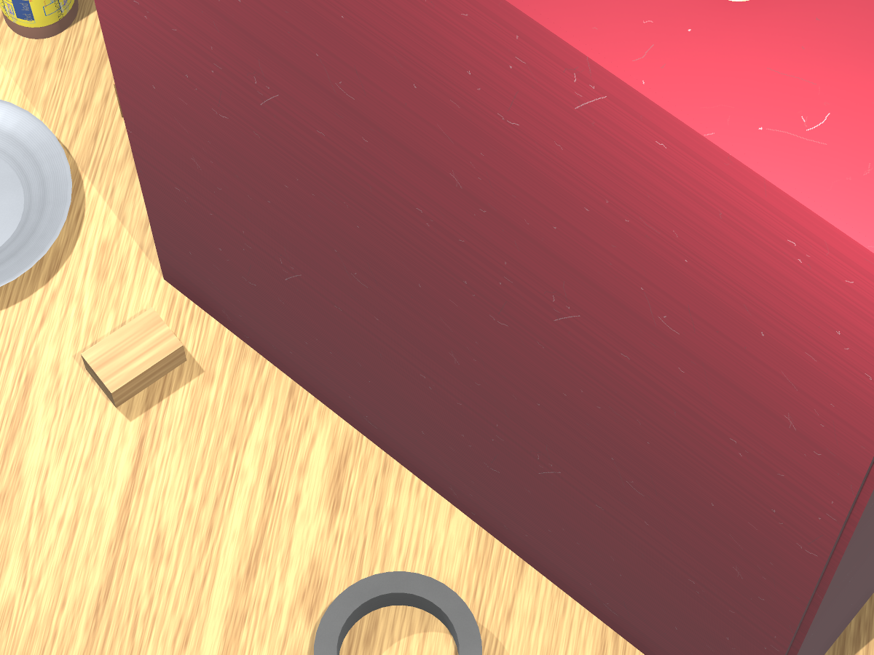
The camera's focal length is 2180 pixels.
**Question:** The spot at pixel 595,452 — depth?
Options: 29 centimetres | 58 centimetres | 118 centimetres
**Answer:** 118 centimetres

**Question:** From the camera, how far is the block at pixel 134,356?
Options: 32 centimetres | 144 centimetres | 68 centimetres | 305 centimetres
**Answer:** 144 centimetres

**Question:** How far are the block at pixel 134,356 and the spot at pixel 400,514 from each other?
Options: 41 centimetres | 82 centimetres | 20 centimetres | 10 centimetres
**Answer:** 20 centimetres

**Question:** From where this photo was taken, how far away is the spot at pixel 43,157?
Options: 578 centimetres | 78 centimetres | 152 centimetres | 296 centimetres
**Answer:** 152 centimetres

**Question:** Which one is less deep in the scene, the spot at pixel 15,148 or the spot at pixel 682,80?
Options: the spot at pixel 682,80 | the spot at pixel 15,148
**Answer:** the spot at pixel 682,80

**Question:** Range to the spot at pixel 674,654?
Options: 37 centimetres | 252 centimetres | 70 centimetres | 133 centimetres
**Answer:** 133 centimetres

